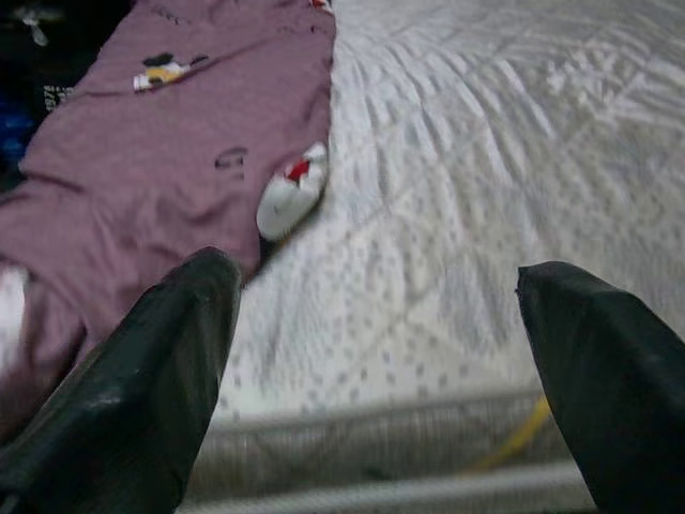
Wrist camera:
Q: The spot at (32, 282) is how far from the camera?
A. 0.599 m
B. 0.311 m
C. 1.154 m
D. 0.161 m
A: B
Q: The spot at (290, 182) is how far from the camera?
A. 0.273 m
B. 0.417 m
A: B
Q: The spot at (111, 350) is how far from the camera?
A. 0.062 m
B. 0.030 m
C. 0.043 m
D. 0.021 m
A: A
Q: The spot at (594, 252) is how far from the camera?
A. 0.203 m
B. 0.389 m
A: B
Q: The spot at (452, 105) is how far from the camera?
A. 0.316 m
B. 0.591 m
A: B
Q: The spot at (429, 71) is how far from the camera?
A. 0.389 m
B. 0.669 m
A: B
